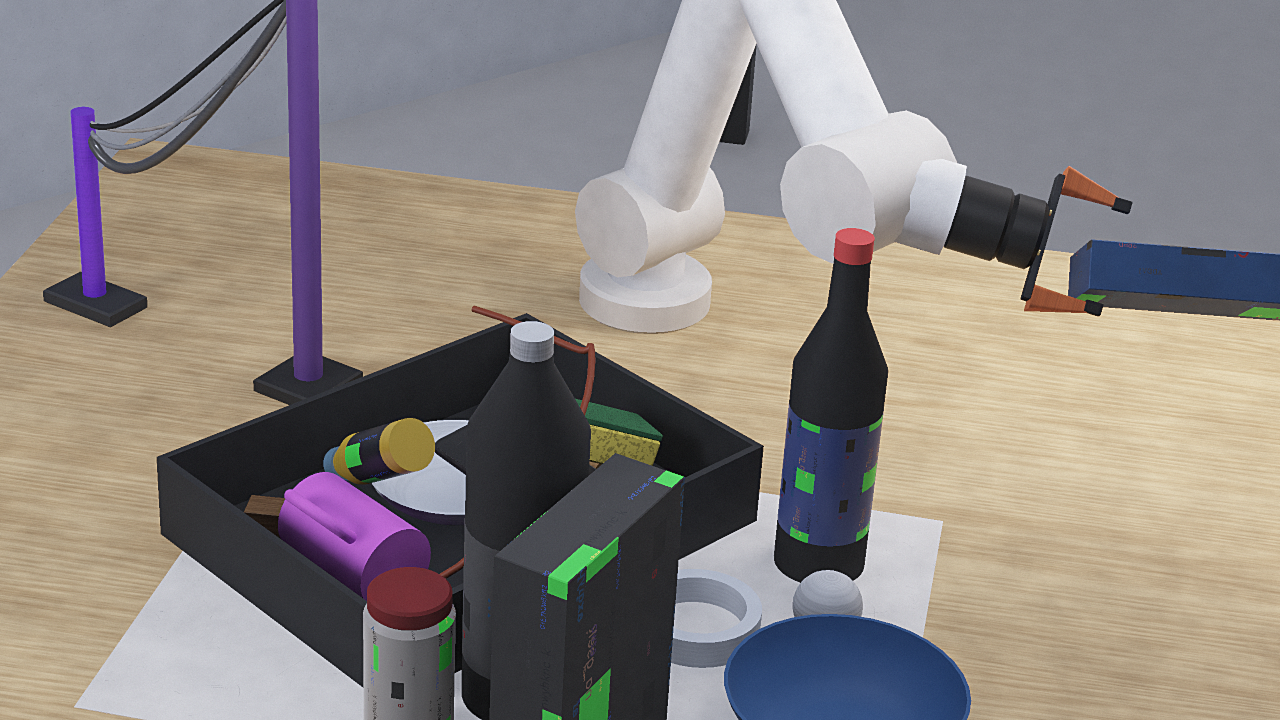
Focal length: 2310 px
In terms of distance to the camera, between the jar at (x=409, y=646) and the bottle at (x=382, y=452) the larger belongs to the bottle.
Of the ball at (x=827, y=595) and the surface at (x=527, y=613), the shallower in depth is the surface at (x=527, y=613).
Depth-wise, the surface at (x=654, y=286) exceeds the surface at (x=890, y=144) by 0.41 m.
The range from the camera to the mug at (x=348, y=532) is 1.79 m.
